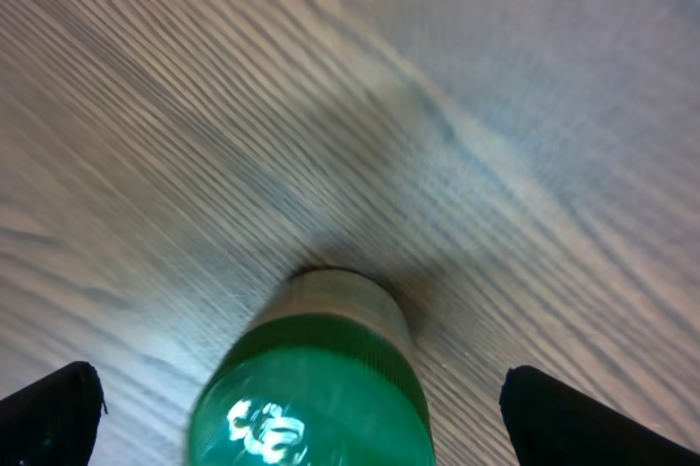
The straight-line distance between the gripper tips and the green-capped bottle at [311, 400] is 0.3 in.
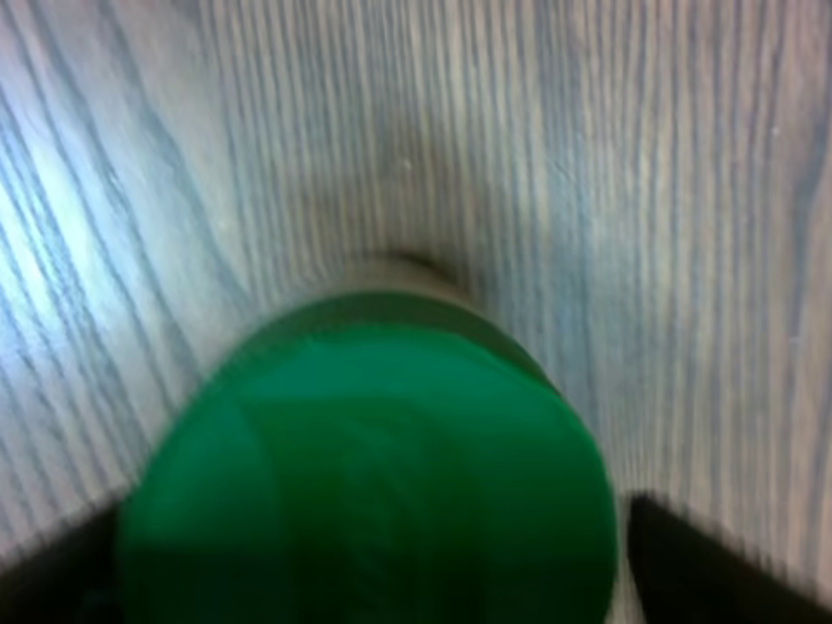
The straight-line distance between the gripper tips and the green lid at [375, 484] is 1.2 in.
